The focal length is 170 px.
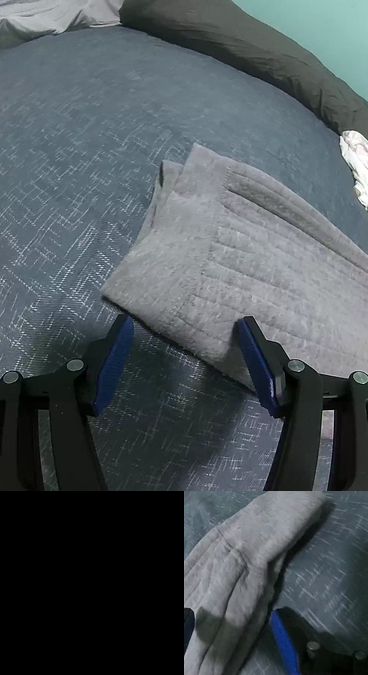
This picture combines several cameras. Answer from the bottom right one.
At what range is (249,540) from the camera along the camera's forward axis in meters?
0.14

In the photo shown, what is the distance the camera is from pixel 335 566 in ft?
0.41

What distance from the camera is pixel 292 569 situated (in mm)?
144

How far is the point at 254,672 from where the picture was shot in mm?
129

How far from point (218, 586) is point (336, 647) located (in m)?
0.10

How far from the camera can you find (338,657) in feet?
0.25

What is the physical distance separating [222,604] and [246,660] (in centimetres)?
5.6

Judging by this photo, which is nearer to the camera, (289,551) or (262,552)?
(262,552)

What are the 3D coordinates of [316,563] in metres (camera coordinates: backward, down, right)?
(-0.134, -0.015, 0.033)

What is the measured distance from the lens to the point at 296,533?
0.409 ft

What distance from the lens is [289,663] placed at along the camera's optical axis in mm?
79

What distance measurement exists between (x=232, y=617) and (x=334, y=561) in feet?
0.29

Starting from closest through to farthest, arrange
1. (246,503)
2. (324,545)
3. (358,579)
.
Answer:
(358,579) < (324,545) < (246,503)

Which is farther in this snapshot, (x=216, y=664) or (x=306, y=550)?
(x=306, y=550)

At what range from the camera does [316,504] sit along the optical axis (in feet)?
0.40

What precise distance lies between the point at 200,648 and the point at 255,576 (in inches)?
2.84

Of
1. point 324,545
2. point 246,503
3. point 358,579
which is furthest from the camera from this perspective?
point 246,503

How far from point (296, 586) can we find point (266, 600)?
2.7cm

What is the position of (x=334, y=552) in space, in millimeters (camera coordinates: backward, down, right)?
(-129, -23, 47)

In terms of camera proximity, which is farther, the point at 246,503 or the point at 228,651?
the point at 246,503

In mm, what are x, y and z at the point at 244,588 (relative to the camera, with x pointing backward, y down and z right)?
(-126, 4, -23)

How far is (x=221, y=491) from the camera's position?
0.25 metres

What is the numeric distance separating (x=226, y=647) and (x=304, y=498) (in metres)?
0.13
